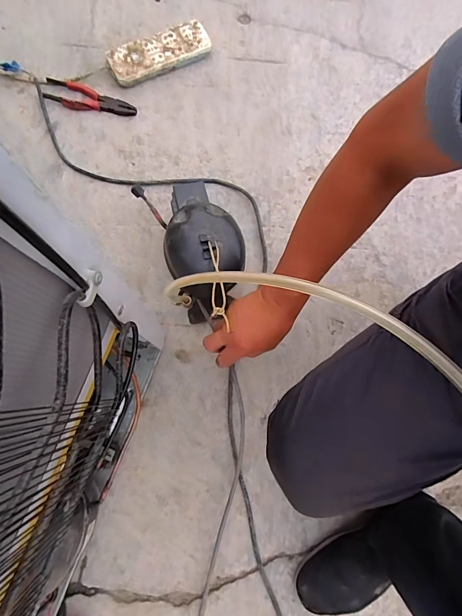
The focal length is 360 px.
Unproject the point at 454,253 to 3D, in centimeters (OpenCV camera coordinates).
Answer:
(45.4, -11.1, 73.2)

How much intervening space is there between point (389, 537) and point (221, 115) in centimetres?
82.6

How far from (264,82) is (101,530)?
94.1 centimetres

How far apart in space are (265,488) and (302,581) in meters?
0.142

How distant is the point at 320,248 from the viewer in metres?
0.416

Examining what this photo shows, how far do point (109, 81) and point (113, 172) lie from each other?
0.208 m

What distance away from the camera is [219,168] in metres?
0.753

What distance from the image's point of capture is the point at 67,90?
0.769 meters

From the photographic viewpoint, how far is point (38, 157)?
2.387ft

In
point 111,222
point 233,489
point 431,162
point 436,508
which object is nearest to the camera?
point 431,162

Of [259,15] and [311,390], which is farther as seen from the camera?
[259,15]

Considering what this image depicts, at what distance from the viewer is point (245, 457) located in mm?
621

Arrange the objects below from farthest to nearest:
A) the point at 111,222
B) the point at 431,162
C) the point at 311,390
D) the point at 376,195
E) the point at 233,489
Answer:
the point at 111,222 → the point at 233,489 → the point at 311,390 → the point at 376,195 → the point at 431,162

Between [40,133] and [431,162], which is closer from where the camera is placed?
[431,162]

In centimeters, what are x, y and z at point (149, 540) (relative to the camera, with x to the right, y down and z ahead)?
(-13.4, 38.3, 59.1)

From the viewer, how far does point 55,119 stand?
756 millimetres

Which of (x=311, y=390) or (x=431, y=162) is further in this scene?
(x=311, y=390)

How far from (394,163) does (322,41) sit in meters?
0.718

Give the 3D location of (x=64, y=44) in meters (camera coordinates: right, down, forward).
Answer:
(-0.381, -0.600, 0.821)

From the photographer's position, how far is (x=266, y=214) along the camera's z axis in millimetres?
733

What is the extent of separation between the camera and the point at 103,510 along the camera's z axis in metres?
0.594

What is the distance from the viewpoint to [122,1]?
0.849 metres

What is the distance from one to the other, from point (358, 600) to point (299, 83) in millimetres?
999
